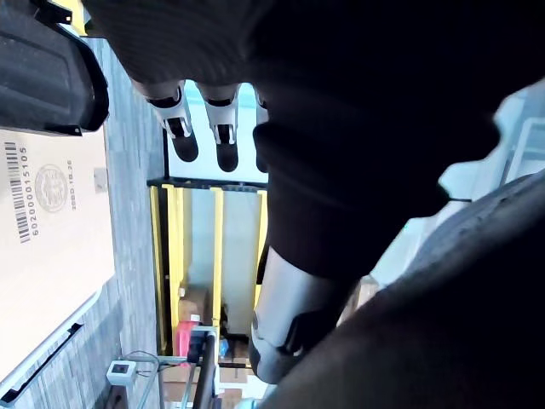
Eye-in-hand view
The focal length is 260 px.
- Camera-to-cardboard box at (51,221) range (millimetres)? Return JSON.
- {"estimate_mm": 357}
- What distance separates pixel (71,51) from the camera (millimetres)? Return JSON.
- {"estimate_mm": 336}
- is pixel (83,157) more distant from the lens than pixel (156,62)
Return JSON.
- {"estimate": true}
